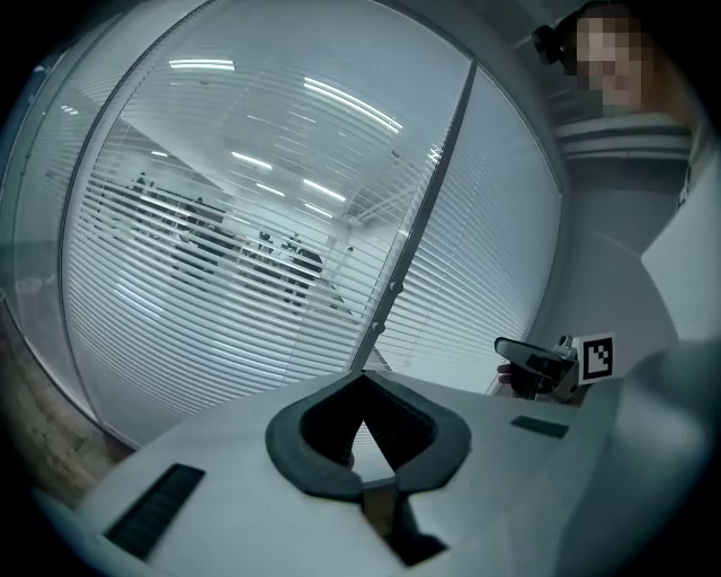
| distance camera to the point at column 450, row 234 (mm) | 419 |
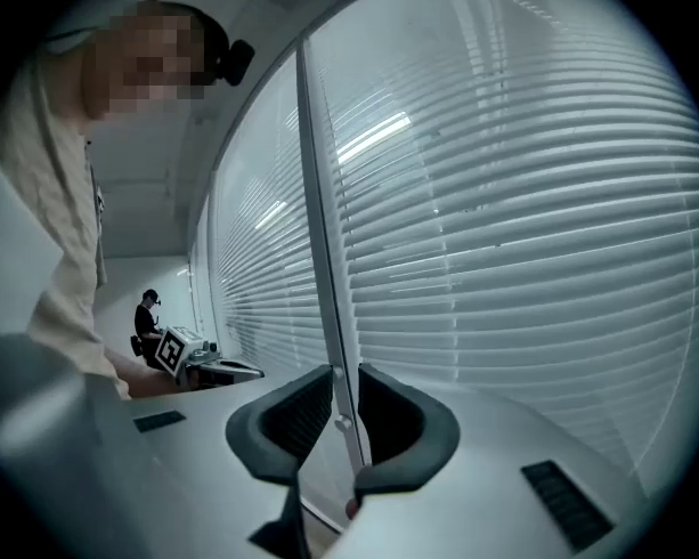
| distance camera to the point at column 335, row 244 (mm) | 285 |
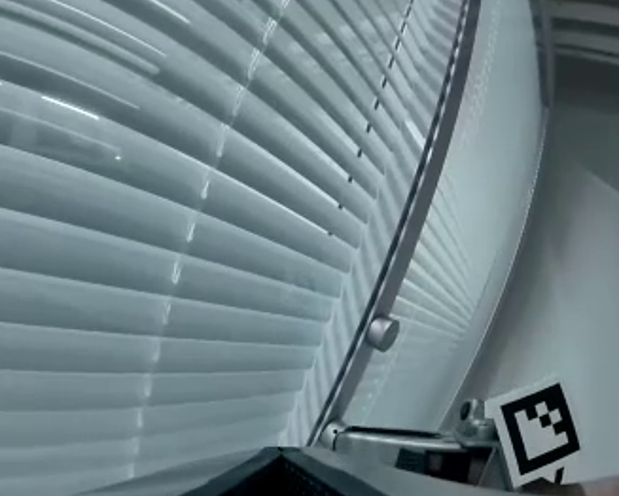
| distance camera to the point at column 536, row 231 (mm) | 1338 |
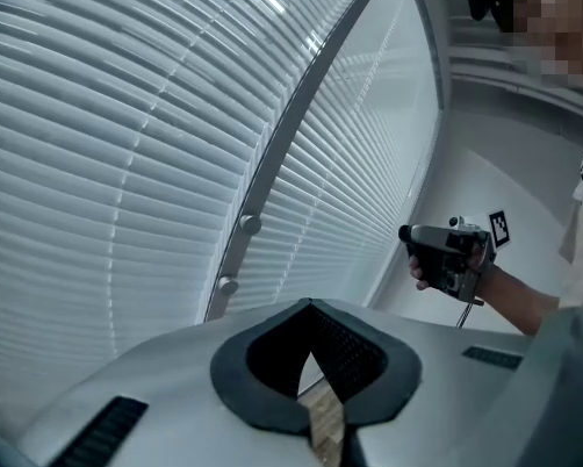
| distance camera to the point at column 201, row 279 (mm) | 286 |
